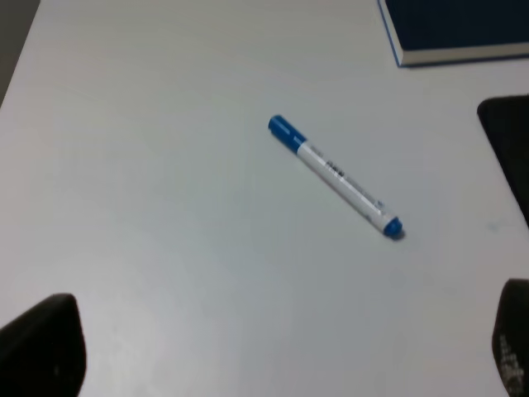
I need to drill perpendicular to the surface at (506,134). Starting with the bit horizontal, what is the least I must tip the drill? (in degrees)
89
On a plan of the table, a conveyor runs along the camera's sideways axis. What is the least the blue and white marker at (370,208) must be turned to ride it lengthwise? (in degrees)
49
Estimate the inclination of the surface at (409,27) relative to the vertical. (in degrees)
89
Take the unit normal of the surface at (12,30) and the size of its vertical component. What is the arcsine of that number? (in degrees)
89
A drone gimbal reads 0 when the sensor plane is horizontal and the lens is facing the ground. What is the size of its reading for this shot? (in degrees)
31
